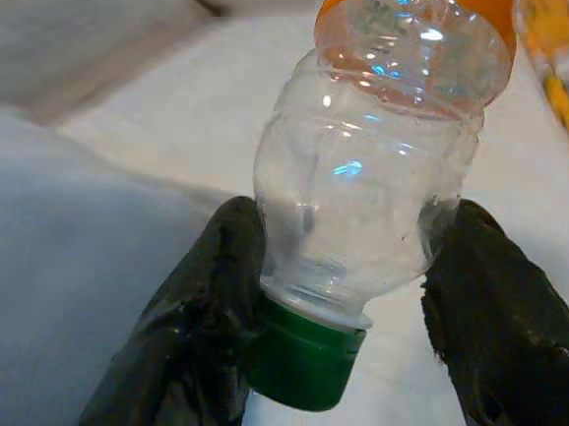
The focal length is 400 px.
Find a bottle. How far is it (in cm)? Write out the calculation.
Pixel: (368, 143)
Endpoints: (268, 125), (457, 201)
Span in the image = sqrt((457 - 268)**2 + (201 - 125)**2) = 204 px
True span ~ 4.6 cm
Distance = focal length * true span / span in the image = 400 * 4.6 / 204 = 9.0 cm
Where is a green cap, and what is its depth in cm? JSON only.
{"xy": [300, 361], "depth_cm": 8.4}
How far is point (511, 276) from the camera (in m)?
0.067
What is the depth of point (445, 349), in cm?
8.0
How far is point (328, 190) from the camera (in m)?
0.085
